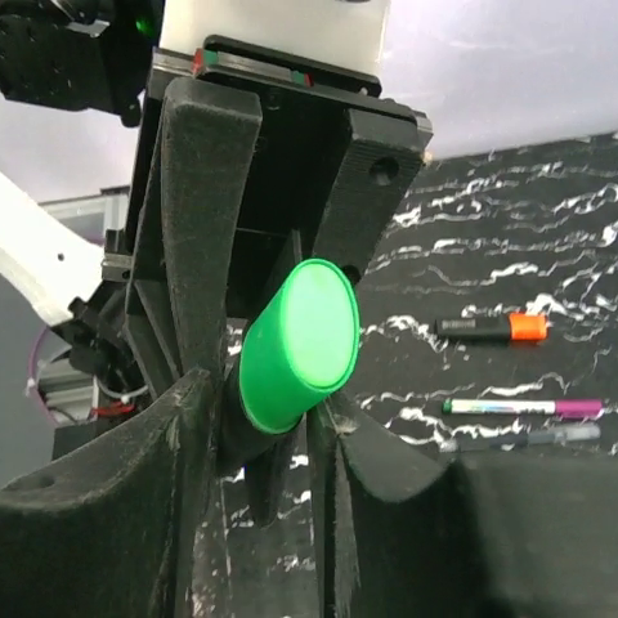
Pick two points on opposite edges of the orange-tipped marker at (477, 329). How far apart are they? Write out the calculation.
True span ≈ 10.8 cm
Edges: (435, 331), (547, 326)
Apparent span = sqrt((547 - 435)^2 + (331 - 326)^2) = 112 px
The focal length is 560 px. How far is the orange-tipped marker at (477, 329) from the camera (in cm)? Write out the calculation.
Depth = focal length * true span / apparent span = 560 * 10.8 / 112 = 54.0 cm
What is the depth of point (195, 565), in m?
0.46
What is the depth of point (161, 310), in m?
0.18
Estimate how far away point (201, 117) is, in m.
0.12
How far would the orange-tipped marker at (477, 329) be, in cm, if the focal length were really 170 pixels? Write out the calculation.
Depth = focal length * true span / apparent span = 170 * 10.8 / 112 = 16.4 cm
